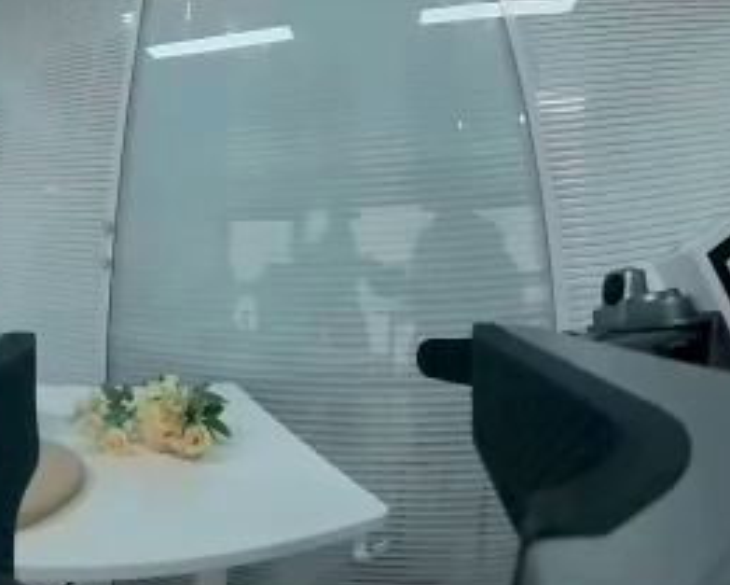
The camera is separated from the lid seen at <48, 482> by 421mm.
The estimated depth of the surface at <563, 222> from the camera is 958mm.
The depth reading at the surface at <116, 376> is 1035mm.
